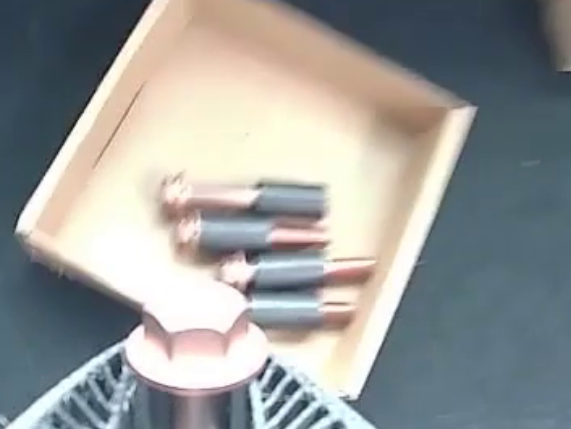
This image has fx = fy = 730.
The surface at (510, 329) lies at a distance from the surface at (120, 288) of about 19.9 centimeters.
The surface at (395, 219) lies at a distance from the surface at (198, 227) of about 9.9 centimeters.
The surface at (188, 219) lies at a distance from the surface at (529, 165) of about 19.3 centimeters.
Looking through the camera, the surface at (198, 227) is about 35.0 centimeters away.
